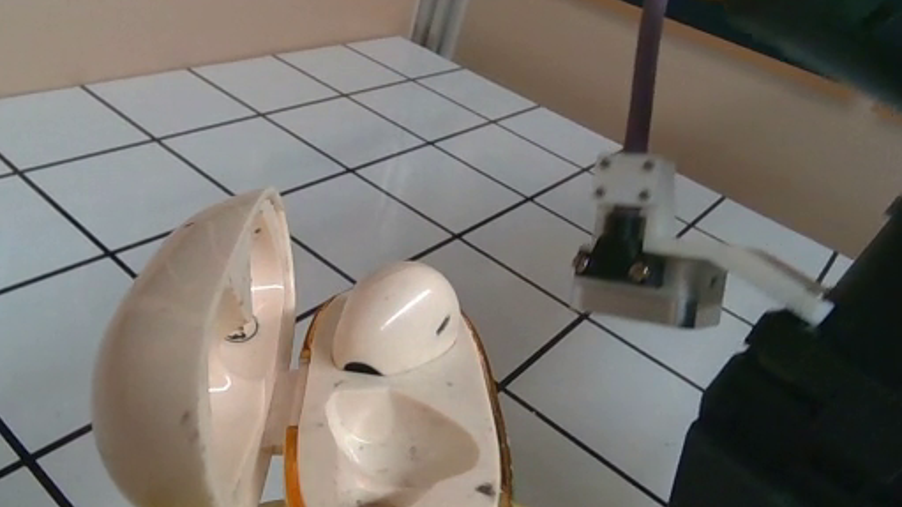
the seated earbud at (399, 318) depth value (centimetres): 8.1
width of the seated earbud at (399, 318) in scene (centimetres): 1.5
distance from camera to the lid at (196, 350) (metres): 0.059
